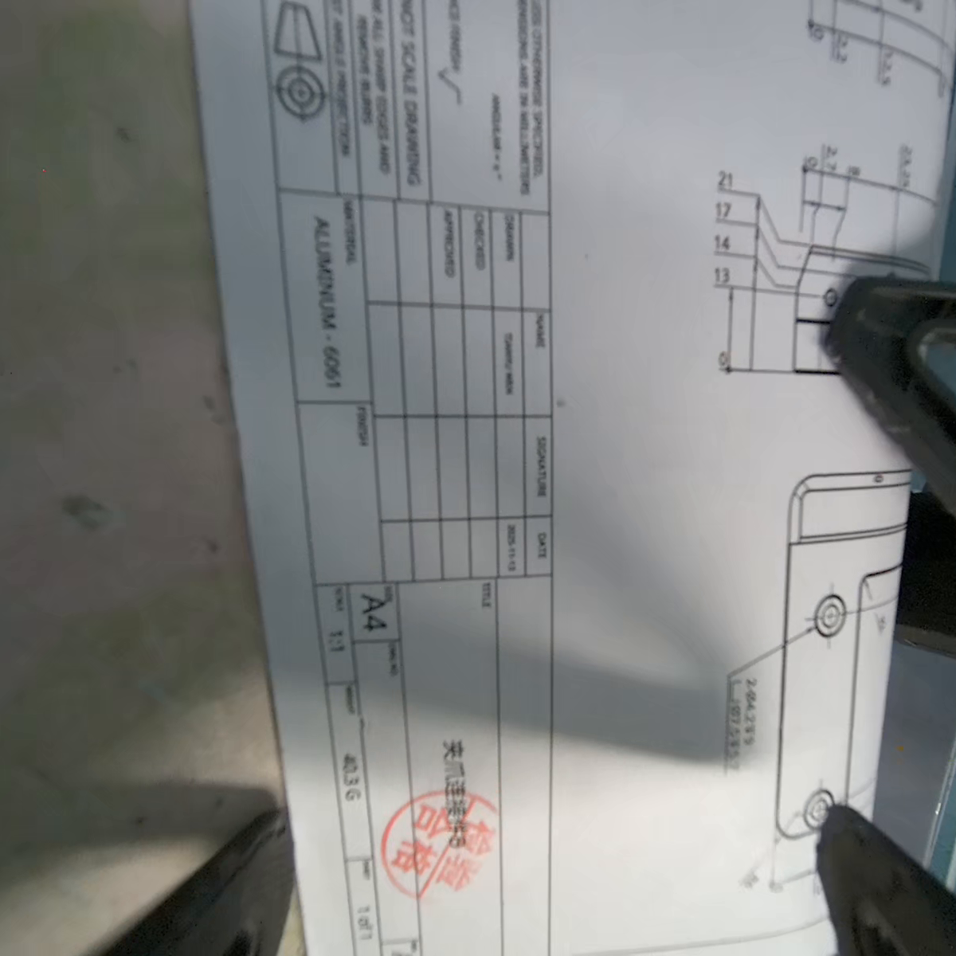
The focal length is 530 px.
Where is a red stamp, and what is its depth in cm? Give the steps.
Pixel: (441, 845)
Edges: (382, 844), (496, 844)
Apparent span = 496 - 382 = 114 px
Real span ~ 2.1 cm
Depth = focal length * real span / apparent span = 530 * 2.1 / 114 = 9.8 cm
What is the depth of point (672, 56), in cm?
8.6
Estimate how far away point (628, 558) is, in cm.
9.8
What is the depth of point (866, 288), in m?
0.096
